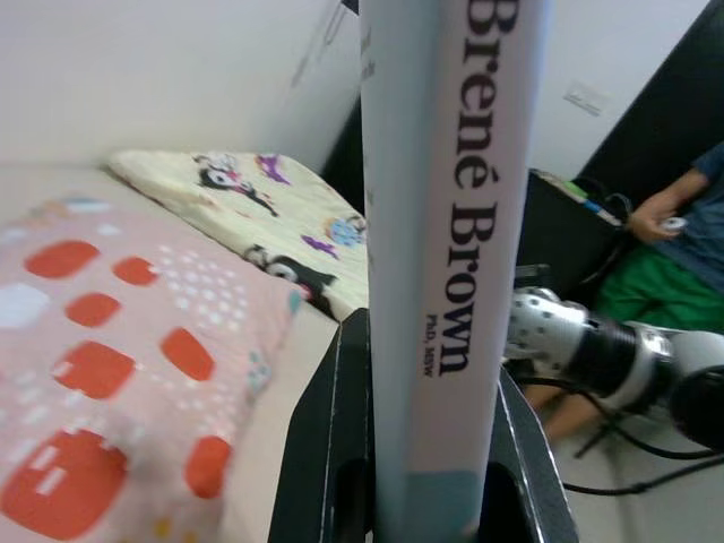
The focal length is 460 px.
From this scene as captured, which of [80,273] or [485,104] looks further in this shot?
[80,273]

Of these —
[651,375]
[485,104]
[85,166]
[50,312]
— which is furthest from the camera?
[85,166]

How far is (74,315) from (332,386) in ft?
1.457

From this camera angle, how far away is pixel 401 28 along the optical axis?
4.4cm

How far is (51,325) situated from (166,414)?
0.129 meters

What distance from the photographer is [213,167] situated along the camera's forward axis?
101.7 cm

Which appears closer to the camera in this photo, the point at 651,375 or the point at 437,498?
the point at 437,498

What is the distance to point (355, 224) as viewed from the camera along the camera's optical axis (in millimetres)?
1279

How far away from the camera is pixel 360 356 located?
0.079 meters

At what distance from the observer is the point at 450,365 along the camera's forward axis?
2.22 inches

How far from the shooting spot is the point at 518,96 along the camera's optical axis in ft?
0.142

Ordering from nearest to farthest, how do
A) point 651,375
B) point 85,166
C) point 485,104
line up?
point 485,104, point 651,375, point 85,166

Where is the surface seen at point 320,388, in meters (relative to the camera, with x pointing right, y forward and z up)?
(-0.007, 0.075, -0.019)

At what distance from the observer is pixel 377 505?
6.3cm

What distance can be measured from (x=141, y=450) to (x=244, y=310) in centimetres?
25.4

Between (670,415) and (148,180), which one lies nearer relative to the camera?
(670,415)

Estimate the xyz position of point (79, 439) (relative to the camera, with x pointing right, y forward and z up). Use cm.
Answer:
(-21.9, 34.9, -12.9)

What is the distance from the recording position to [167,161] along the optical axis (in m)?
0.928

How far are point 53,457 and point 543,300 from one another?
36.9cm

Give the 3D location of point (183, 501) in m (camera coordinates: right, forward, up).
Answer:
(-0.152, 0.380, -0.192)

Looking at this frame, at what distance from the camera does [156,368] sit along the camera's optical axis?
1.444ft

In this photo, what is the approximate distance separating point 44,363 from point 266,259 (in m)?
0.508

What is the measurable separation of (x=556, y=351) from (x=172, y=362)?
1.168ft
